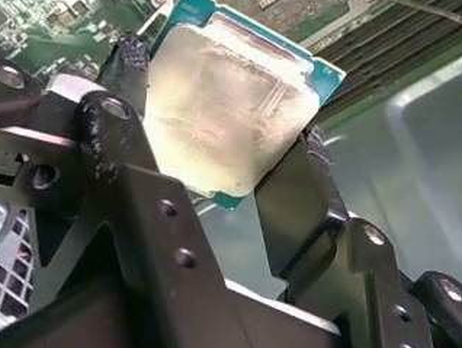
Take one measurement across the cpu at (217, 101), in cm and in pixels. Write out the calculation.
Real span: about 4.2 cm
Edges: (149, 62), (291, 144)
Apparent span = sqrt((291 - 149)^2 + (144 - 62)^2) = 164 px
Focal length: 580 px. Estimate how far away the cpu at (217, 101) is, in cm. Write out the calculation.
Depth = focal length * real span / apparent span = 580 * 4.2 / 164 = 14.9 cm
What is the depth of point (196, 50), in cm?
13.4
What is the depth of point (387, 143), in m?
0.30
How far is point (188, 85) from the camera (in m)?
0.14
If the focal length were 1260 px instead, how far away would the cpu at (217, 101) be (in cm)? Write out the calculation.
Depth = focal length * real span / apparent span = 1260 * 4.2 / 164 = 32.3 cm
